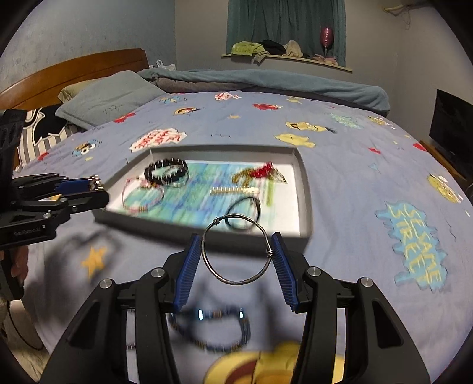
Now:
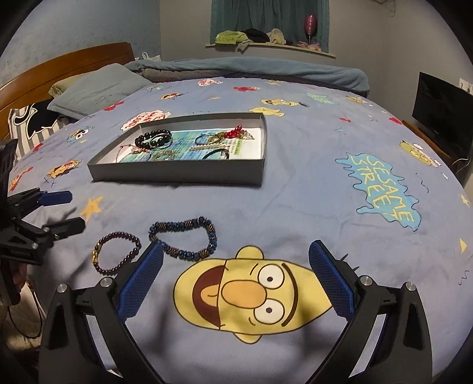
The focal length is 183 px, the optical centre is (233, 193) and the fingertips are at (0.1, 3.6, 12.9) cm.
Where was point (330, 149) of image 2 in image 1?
[368, 195]
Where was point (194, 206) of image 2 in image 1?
[223, 289]
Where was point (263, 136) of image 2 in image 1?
[300, 183]
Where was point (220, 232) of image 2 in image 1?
[255, 324]
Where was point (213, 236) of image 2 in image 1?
[247, 327]
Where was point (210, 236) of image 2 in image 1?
[243, 329]
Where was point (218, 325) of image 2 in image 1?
out of view
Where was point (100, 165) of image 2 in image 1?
[105, 212]
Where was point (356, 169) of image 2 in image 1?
[395, 225]
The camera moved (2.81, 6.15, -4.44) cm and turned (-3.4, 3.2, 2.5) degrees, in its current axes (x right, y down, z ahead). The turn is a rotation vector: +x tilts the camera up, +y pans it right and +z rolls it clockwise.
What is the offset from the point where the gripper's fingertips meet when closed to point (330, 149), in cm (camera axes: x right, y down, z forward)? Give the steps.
In image 1: (368, 195)
Lens distortion: too large to triangulate
Depth ≈ 28.7 cm
Right of the camera ≈ 17.4 cm
Down from the camera ≈ -8.0 cm
From the fingertips = (right, down, depth) - fingertips = (17.4, -8.0, 28.7) - (0.1, 3.6, 12.9) = (17.3, -11.6, 15.8) cm
Between the fingers? no
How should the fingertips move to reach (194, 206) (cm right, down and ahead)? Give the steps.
In image 1: (223, 289)
Lens distortion: too large to triangulate
Depth ≈ 19.8 cm
Right of the camera = (x - centre x) * depth / focal length = (194 - 233) * 19.8 / 183 = -4.2 cm
Down from the camera = (y - centre y) * depth / focal length = (206 - 193) * 19.8 / 183 = 1.4 cm
From the fingertips = (right, down, depth) - fingertips = (-4.2, 1.4, 19.8) - (0.1, 3.6, 12.9) = (-4.3, -2.2, 6.9) cm
Between the fingers? no
